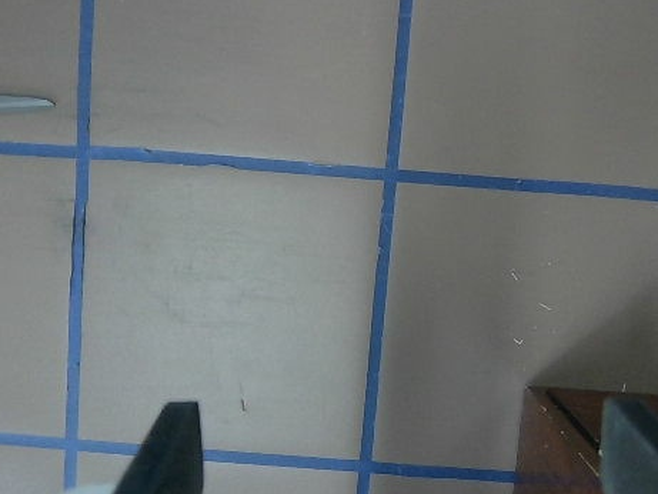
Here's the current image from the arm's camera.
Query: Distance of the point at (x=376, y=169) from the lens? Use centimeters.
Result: 51.6 cm
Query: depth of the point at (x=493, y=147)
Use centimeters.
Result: 51.1 cm
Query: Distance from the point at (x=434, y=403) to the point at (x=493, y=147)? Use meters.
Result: 0.209 m
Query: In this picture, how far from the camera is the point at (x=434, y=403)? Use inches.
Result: 20.9 in
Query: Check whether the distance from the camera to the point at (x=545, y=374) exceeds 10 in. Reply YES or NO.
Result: YES
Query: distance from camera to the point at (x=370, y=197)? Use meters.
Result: 0.518 m
